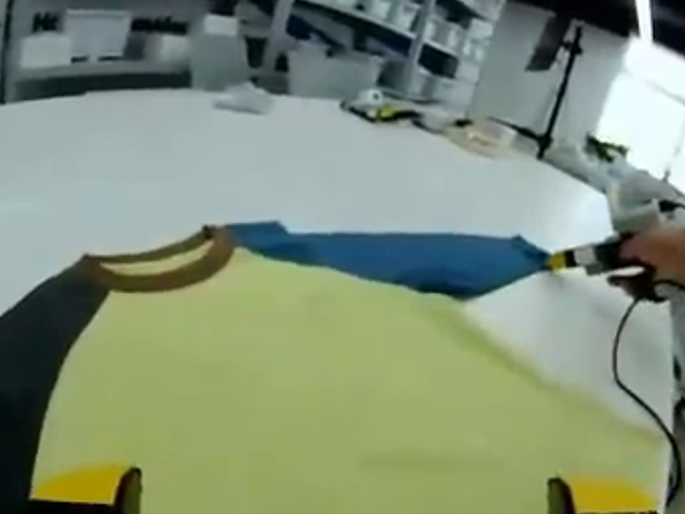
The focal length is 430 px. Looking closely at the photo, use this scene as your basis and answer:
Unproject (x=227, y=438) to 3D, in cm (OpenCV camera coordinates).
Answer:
(-5.9, 9.3, 20.0)

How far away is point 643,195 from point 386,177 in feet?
1.351

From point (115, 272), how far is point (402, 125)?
1.186 meters

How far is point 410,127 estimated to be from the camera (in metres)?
1.333

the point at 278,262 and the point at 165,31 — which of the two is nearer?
the point at 278,262

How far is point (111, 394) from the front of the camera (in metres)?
0.197

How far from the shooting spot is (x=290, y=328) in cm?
29.1

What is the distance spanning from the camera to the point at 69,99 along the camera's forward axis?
0.776 meters

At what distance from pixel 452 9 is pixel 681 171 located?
3420mm

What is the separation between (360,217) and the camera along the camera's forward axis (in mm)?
514

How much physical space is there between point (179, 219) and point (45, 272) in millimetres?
149

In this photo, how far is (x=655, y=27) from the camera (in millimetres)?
3724

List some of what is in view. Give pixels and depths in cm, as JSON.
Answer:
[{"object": "garment", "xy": [328, 434], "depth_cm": 22.1}, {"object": "brown collar", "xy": [157, 262], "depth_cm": 31.8}]

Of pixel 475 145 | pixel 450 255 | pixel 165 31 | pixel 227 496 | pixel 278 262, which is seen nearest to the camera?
pixel 227 496

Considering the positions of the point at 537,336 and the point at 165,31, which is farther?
the point at 165,31

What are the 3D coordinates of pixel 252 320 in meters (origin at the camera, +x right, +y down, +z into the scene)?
(-0.062, 0.043, 0.287)

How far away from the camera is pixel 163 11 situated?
225.7cm

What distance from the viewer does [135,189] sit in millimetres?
432
